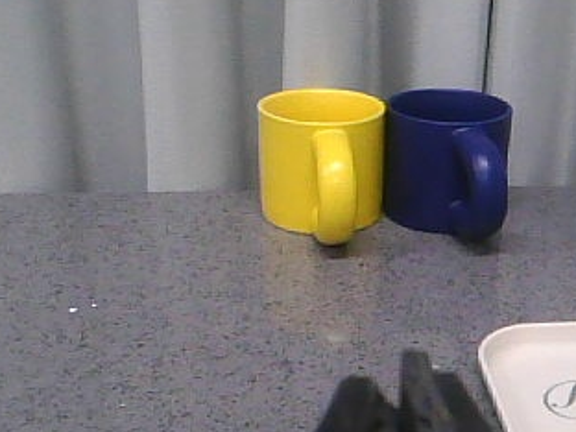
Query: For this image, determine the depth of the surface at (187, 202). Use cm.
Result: 68.7 cm
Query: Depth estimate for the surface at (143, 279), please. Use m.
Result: 0.570 m
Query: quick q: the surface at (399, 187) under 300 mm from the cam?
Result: nope
